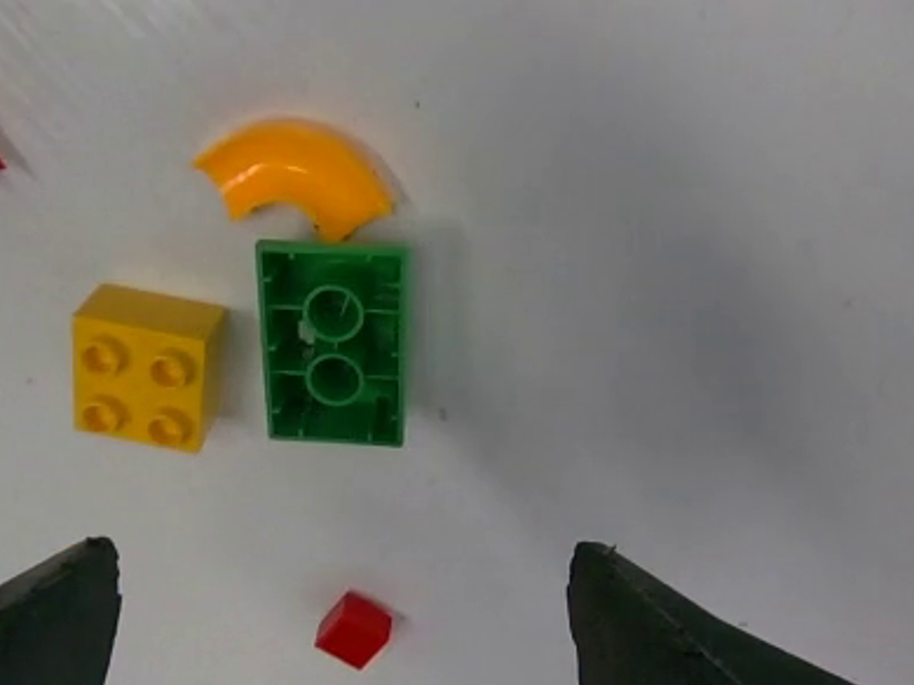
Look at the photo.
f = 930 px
(1) In 'from the camera, the yellow brick at (x=148, y=367) is on the ___ of the upside-down green brick at (x=336, y=338)', which option is correct, right or left? Return JSON.
Solution: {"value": "left"}
(2) If the photo were rotated 90 degrees counterclockwise, would the tiny red cube at (x=352, y=629) appear above or below the yellow brick at (x=148, y=367)? Return JSON.
Solution: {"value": "above"}
